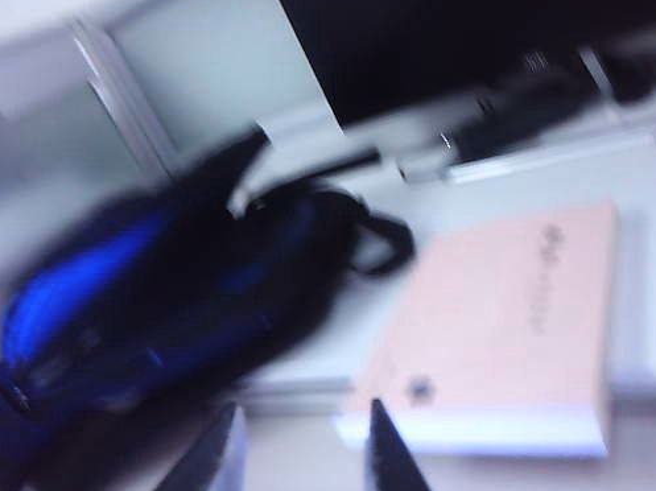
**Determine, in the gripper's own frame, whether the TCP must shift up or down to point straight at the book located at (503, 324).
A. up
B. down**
B

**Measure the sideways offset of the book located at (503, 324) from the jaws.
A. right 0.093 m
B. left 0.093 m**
A

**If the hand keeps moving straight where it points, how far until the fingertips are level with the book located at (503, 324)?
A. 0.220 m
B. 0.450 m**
A

